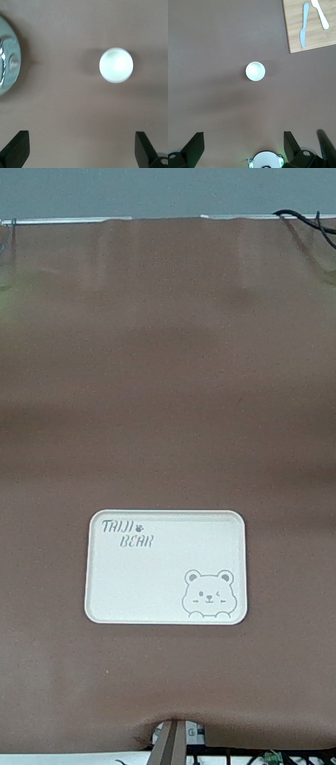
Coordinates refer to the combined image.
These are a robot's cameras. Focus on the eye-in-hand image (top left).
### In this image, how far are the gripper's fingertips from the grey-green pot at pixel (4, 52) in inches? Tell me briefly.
From the end effector fingertips to the grey-green pot at pixel (4, 52) it is 12.1 inches.

